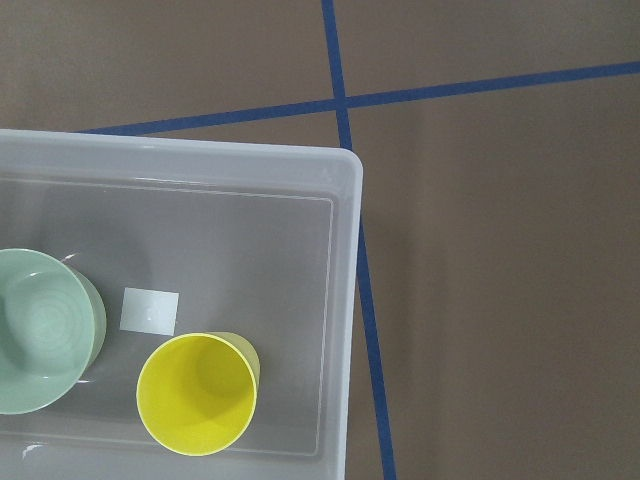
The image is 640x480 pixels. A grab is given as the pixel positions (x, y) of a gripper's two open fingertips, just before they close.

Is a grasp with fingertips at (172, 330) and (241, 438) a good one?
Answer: Yes

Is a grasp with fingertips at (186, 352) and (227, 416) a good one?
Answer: No

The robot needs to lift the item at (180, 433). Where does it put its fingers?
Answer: [[170, 333], [252, 428]]

